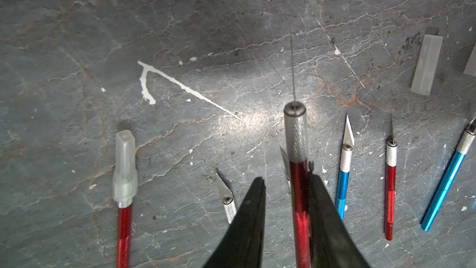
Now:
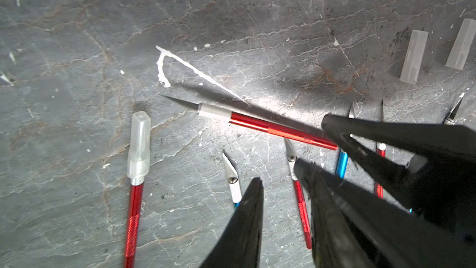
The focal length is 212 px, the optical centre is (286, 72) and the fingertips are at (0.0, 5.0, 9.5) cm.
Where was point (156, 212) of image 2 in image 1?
[149, 233]
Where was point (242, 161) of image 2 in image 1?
[238, 179]
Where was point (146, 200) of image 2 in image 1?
[136, 221]
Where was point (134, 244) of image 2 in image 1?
[126, 266]
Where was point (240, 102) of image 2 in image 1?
[232, 118]
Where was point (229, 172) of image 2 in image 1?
[223, 192]
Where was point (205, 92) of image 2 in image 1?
[193, 109]
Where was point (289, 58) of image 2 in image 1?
[285, 70]
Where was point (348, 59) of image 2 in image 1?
[351, 69]
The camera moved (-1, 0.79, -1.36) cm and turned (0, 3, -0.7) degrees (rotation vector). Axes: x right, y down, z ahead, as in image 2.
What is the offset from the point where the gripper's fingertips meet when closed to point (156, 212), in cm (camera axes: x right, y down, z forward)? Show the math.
Same point in image 1: (149, 233)
Lens distortion: small
With the camera's turn undone = (149, 233) rotated by (0, -3, 0.7) degrees = (131, 237)
Parallax in x = 131 − 156 = -25 px
Pixels from centre = 131 − 286 = -155 px
Depth = (focal length × move right − pixels from centre × move ahead) ÷ parallax = (212 × (-1) − (-155) × (-1.36)) ÷ (-25) = (-212 − 210.8) ÷ (-25) = -422.8 ÷ (-25) = 16.9 cm
Right of the camera ≈ -10.4 cm
Down from the camera ≈ 10.6 cm
From the fingertips = (right, down, depth) − fingertips = (-10.4, 10.6, 16.9) − (0.0, 5.0, 9.5) = (-10.4, 5.6, 7.4) cm
Between the fingers? no
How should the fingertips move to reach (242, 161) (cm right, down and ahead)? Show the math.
Same point in image 1: (238, 179)
Lens distortion: small
With the camera's turn undone = (238, 179) rotated by (0, -3, 0.7) degrees = (225, 180)
Parallax in y = 180 − 161 = 19 px
Pixels from centre = 180 − 72 = 108 px
Depth = (focal length × move down − pixels from centre × move ahead) ÷ parallax = (212 × 0.79 − 108 × (-1.36)) ÷ 19 = (167.48 − (-146.88)) ÷ 19 = 314.36 ÷ 19 = 16.5 cm
Right of the camera ≈ -3.4 cm
Down from the camera ≈ 6.5 cm
From the fingertips = (right, down, depth) − fingertips = (-3.4, 6.5, 16.5) − (0.0, 5.0, 9.5) = (-3.4, 1.5, 7.0) cm
Between the fingers? no
